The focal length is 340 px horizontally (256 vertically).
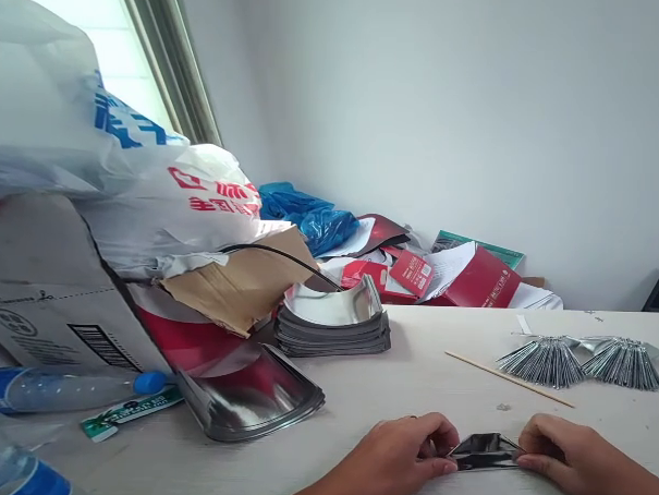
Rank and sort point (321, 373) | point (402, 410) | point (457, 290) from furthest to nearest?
point (457, 290)
point (321, 373)
point (402, 410)

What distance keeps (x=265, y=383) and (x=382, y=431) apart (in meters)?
0.183

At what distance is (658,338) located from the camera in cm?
40.3

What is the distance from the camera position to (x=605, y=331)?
17.36 inches

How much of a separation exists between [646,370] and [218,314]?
1.750 feet

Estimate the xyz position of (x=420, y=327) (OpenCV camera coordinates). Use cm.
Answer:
(14.2, 16.9, 52.9)

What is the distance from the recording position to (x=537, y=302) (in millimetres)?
968

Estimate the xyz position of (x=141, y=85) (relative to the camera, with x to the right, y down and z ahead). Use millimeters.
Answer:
(-342, -407, 919)

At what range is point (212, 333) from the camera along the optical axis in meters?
0.506

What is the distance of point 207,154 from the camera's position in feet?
1.864

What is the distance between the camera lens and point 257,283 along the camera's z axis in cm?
50.1

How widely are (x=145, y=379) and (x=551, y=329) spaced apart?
1.827 feet

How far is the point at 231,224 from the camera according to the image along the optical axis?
1.660 feet

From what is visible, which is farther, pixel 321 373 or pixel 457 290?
pixel 457 290

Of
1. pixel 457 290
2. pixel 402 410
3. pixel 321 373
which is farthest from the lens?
pixel 457 290

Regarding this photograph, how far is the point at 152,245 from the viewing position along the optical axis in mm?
428

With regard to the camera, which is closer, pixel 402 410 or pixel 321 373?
pixel 402 410

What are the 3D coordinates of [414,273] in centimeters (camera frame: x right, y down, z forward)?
(23.3, 9.2, 95.1)

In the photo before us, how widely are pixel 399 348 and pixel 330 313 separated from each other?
0.133 m

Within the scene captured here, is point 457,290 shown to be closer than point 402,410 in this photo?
No

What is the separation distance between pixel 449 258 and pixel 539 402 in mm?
817

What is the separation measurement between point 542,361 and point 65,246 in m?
0.524

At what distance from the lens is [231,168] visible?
603 millimetres
